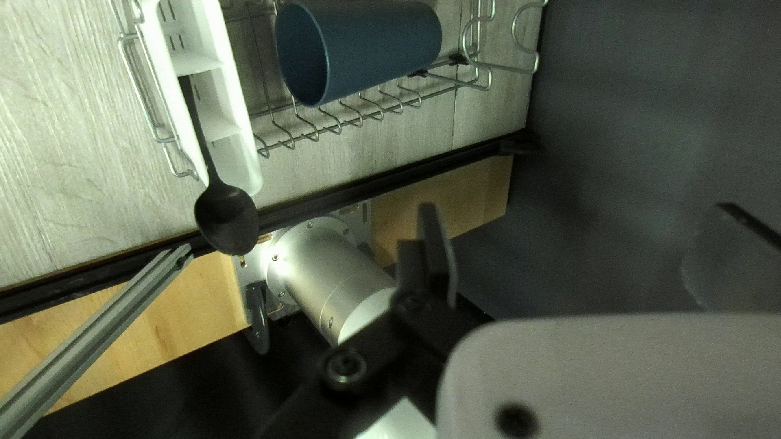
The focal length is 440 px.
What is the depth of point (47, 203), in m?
0.373
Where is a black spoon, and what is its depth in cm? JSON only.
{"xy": [226, 212], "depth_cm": 30.1}
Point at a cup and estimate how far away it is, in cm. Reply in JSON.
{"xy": [354, 43], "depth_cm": 37.1}
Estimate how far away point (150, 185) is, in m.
0.416
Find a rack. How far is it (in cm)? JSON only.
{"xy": [283, 124], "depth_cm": 46.3}
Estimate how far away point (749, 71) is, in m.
0.495
